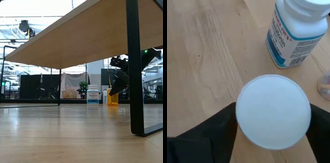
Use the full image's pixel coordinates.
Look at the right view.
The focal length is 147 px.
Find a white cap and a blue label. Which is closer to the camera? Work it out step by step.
White cap: pixel (273, 111), depth ≈ 8.2 cm
Blue label: pixel (286, 41), depth ≈ 13.4 cm
Comparison: 8.2 < 13.4
Closer to the camera: white cap
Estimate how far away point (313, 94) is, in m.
0.164
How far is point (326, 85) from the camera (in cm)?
16.0
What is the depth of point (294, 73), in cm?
17.2
